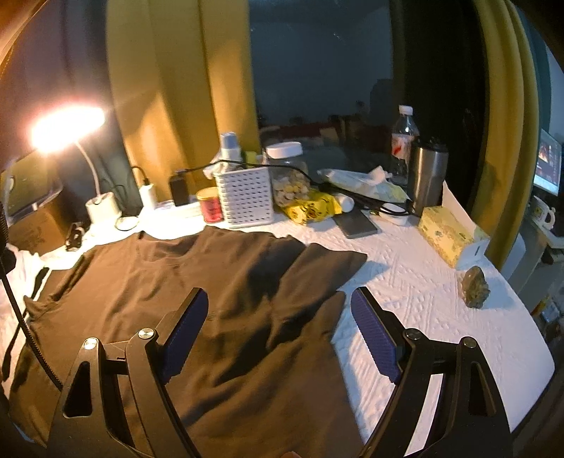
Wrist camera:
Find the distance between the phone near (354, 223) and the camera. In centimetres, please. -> about 38.1cm
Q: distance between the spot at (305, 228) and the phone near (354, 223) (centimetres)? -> about 9.1cm
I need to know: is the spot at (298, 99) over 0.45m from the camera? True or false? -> true
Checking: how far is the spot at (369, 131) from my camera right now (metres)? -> about 0.656m
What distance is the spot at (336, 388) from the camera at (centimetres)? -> about 15.6cm
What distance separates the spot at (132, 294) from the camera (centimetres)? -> about 26.6cm
